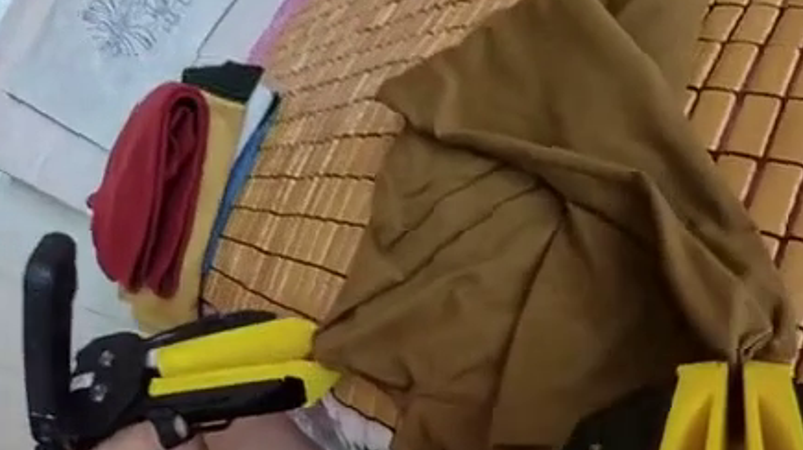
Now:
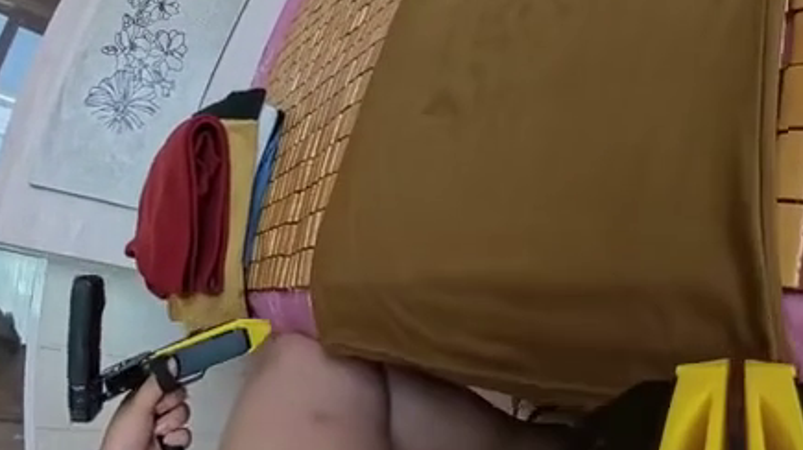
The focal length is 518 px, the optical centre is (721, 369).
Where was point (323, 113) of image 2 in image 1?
[319, 125]
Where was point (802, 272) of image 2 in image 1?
out of view
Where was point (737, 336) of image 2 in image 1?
out of view
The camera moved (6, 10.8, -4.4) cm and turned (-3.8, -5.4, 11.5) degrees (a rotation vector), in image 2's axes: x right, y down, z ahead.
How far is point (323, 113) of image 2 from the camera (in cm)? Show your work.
Match in image 1: (319, 125)
Lens distortion: too large to triangulate
Depth by eye ≈ 44.8 cm
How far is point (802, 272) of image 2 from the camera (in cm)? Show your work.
Match in image 1: out of view, so can't triangulate
Depth by eye ≈ 21.0 cm
